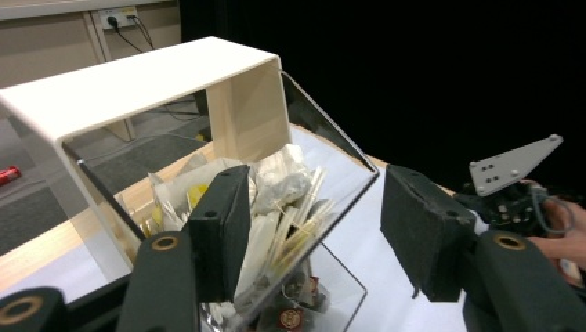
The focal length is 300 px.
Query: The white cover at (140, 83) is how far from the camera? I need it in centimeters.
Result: The white cover at (140, 83) sits about 15.2 centimeters away.
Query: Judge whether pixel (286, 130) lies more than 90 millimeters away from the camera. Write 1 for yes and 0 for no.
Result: 1
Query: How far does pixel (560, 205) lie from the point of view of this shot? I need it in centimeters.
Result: I'd estimate 30.8 centimeters.
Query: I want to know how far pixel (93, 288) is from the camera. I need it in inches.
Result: Estimated at 12.8 inches.
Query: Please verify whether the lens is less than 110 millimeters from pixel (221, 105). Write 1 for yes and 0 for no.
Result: 0
